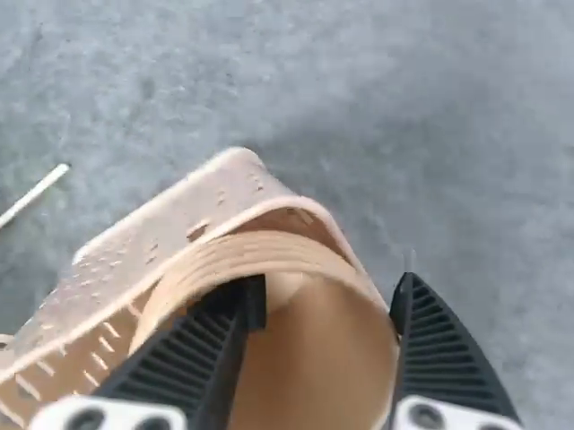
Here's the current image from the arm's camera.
From this vantage point, how far off is the spot at pixel (285, 80)? A rough figure will do. Tell me briefly.

Roughly 12 inches.

The spot at pixel (285, 80) from the spot at pixel (550, 172), distance? A rough figure will do. Tell me briefly.

It comes to 8 inches.

Tell me if the spot at pixel (37, 243) is beyond 9 inches from the camera.

yep

What distance is the spot at pixel (43, 39) from the camera at? A rough figure will do. Tell me briefly.

Approximately 12 inches.

Can you tell how far the spot at pixel (540, 204) is from the camera? A rough figure will do. Tell me briefly.

It's roughly 11 inches from the lens.

Tell me if the spot at pixel (550, 172) is beyond 6.3 inches from the camera.

yep

For this image, determine the depth of the spot at pixel (452, 152). A rough figure will do. Tell me briefly.

I'd estimate 11 inches.

Please tell me the depth of the spot at pixel (390, 127) as seen from the camera. A rough figure will do. Tell me briefly.

I'd estimate 11 inches.

